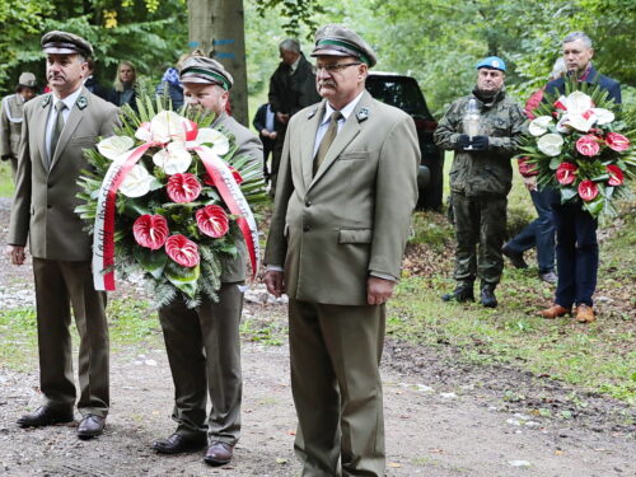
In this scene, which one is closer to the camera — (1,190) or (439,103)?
(1,190)

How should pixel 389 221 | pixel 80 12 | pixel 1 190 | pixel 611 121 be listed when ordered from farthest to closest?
1. pixel 80 12
2. pixel 1 190
3. pixel 611 121
4. pixel 389 221

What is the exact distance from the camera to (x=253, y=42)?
49959 mm

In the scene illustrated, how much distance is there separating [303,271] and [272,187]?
40.4ft

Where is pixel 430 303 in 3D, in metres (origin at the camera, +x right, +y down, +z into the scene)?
(1.13, 0.65, 9.95)

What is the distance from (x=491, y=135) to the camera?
30.7 feet

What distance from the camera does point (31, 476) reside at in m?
4.93

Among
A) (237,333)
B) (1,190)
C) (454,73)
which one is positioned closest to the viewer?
(237,333)

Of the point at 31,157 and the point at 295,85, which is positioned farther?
the point at 295,85

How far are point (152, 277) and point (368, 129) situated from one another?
4.36ft

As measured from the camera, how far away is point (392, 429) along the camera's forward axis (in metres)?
6.02

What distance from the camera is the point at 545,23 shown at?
26.4m

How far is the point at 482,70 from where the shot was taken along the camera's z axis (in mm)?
9359

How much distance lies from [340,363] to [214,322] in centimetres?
91

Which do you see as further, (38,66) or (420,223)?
(38,66)

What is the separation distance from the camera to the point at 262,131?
15.5 meters

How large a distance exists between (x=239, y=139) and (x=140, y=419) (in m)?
1.88

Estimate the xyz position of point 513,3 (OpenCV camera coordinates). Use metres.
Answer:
(6.03, -7.27, 30.73)

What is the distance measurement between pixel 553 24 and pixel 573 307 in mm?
15748

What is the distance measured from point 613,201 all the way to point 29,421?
5.45 metres

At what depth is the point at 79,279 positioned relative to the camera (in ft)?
18.7

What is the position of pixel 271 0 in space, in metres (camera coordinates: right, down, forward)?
(-0.75, -3.84, 16.01)

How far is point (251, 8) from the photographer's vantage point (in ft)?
121
